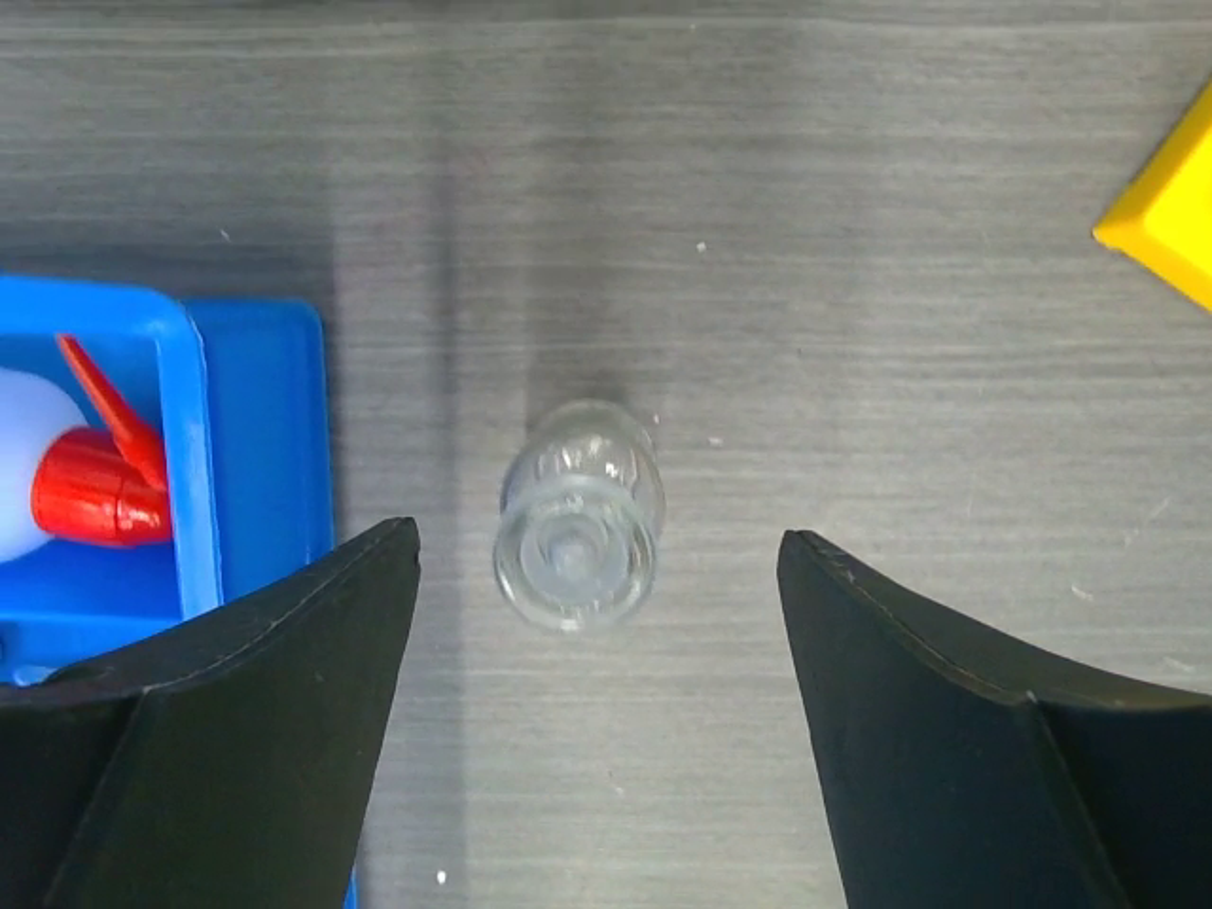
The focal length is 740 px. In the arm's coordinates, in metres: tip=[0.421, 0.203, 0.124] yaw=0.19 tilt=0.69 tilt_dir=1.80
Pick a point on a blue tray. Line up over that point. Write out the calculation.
Blue tray: at (224, 374)
Where the gripper would land: (598, 521)
Error right in the image: about -0.093 m
Error up in the image: about 0.031 m
Image right, in the arm's axes = (cos(yaw), sin(yaw)) = (cos(0.19), sin(0.19)) = (0.982, 0.189)
Image up, in the arm's axes = (-sin(yaw), cos(yaw)) = (-0.189, 0.982)
Move = error right * image right + error up * image up = -0.093 * (0.982, 0.189) + 0.031 * (-0.189, 0.982) = (-0.097, 0.013) m
New position = tip + move = (0.421, 0.203) + (-0.097, 0.013) = (0.324, 0.216) m
Length of the move = sqrt((-0.097)^2 + 0.013^2) = 0.098 m
Lined up to begin with (within 0.02 m)? 0.098 >= 0.02, so no
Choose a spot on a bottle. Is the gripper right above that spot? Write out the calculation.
Bottle: at (582, 497)
Where the gripper would land: (598, 521)
Error right in the image: about -0.004 m
Error up in the image: about 0.005 m
Image right, in the arm's axes = (cos(yaw), sin(yaw)) = (cos(0.19), sin(0.19)) = (0.982, 0.189)
Image up, in the arm's axes = (-sin(yaw), cos(yaw)) = (-0.189, 0.982)
Move = error right * image right + error up * image up = -0.004 * (0.982, 0.189) + 0.005 * (-0.189, 0.982) = (-0.005, 0.004) m
New position = tip + move = (0.421, 0.203) + (-0.005, 0.004) = (0.416, 0.207) m
Length of the move = sqrt((-0.005)^2 + 0.004^2) = 0.006 m
Lined up (within 0.02 m)? 0.006 < 0.02, so yes
